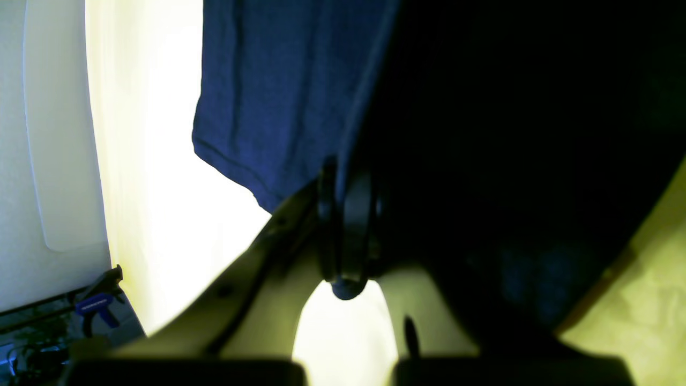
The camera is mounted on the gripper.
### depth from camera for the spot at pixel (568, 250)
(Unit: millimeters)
112 mm

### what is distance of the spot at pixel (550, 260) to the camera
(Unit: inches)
4.5 in

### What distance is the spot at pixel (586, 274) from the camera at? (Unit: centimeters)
11.2 cm

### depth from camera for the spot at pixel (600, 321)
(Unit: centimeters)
11.5 cm

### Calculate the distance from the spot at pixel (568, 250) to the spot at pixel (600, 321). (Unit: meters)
0.033 m

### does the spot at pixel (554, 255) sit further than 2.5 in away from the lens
Yes

